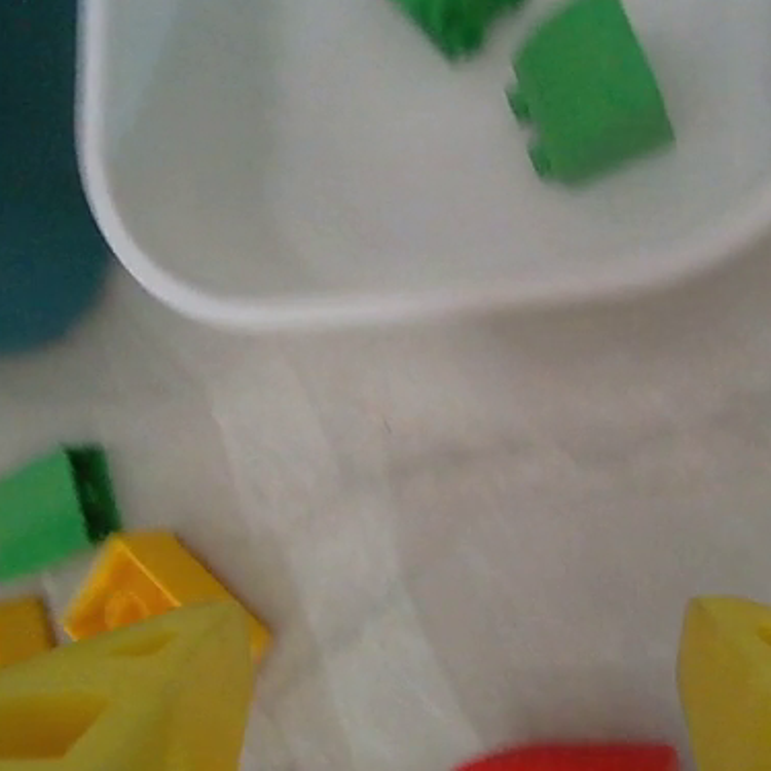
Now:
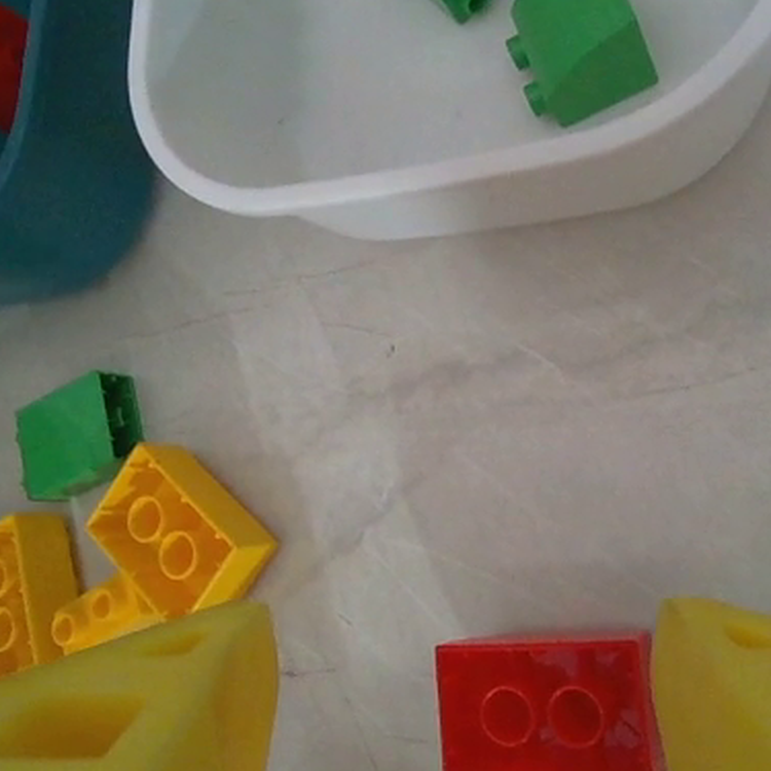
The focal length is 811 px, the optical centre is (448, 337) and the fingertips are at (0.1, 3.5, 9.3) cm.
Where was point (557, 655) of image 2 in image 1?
out of view
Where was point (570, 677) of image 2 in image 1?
out of view
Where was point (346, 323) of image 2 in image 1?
[335, 397]
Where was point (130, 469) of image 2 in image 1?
[107, 563]
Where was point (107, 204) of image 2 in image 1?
[65, 253]
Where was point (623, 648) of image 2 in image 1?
out of view
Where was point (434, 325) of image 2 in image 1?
[433, 404]
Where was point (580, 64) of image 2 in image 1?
[592, 137]
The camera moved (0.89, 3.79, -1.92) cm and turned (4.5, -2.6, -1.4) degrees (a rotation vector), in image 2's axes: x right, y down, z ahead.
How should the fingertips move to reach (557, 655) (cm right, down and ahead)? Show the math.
In image 1: out of view, so can't triangulate
Depth by eye ≈ 18.0 cm
Right of the camera = (x − centre x) × depth ÷ focal length = (557 − 448) × 18.0 ÷ 811 = 2.4 cm
Down from the camera = (y − centre y) × depth ÷ focal length = (655 − 337) × 18.0 ÷ 811 = 7.1 cm
From the fingertips = (right, down, depth) − fingertips = (2.4, 7.1, 18.0) − (0.1, 3.5, 9.3) = (2.3, 3.6, 8.7) cm
Between the fingers? no
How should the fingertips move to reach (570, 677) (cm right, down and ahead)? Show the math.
In image 1: out of view, so can't triangulate
Depth by eye ≈ 17.8 cm
Right of the camera = (x − centre x) × depth ÷ focal length = (570 − 448) × 17.8 ÷ 811 = 2.7 cm
Down from the camera = (y − centre y) × depth ÷ focal length = (677 − 337) × 17.8 ÷ 811 = 7.5 cm
From the fingertips = (right, down, depth) − fingertips = (2.7, 7.5, 17.8) − (0.1, 3.5, 9.3) = (2.6, 4.0, 8.5) cm
Between the fingers? no
